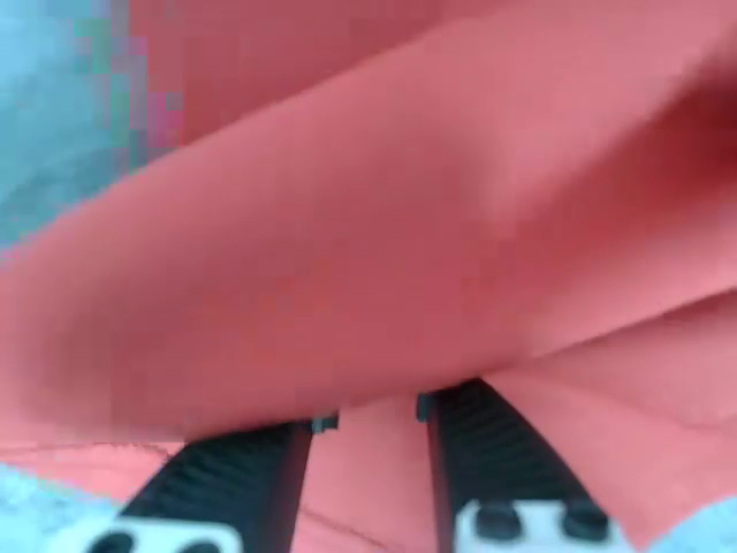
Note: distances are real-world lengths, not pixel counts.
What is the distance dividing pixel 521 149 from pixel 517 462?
2.12 inches

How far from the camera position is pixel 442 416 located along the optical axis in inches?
4.06

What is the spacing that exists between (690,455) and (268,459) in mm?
116

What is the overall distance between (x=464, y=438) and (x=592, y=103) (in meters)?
0.062

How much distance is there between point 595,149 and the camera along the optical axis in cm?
9.2

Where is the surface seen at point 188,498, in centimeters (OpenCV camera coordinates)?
(-2.7, 3.7, 8.5)

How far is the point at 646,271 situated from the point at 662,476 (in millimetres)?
77

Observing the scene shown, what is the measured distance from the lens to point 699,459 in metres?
0.141

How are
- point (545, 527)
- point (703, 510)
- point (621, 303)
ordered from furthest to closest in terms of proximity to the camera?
point (703, 510)
point (621, 303)
point (545, 527)

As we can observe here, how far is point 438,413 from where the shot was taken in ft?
0.345

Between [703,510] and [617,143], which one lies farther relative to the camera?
[703,510]

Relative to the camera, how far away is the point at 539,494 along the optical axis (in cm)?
8.3

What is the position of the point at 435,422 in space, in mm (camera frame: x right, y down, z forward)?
(16, 30, 103)

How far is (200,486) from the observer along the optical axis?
0.088 metres

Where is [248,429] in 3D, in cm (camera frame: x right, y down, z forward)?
(-2.3, 3.3, 11.0)

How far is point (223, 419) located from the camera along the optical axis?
0.353ft

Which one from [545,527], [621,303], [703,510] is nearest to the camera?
[545,527]

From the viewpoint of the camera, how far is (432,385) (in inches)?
4.50

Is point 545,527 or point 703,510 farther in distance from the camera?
point 703,510

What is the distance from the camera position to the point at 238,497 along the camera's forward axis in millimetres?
86
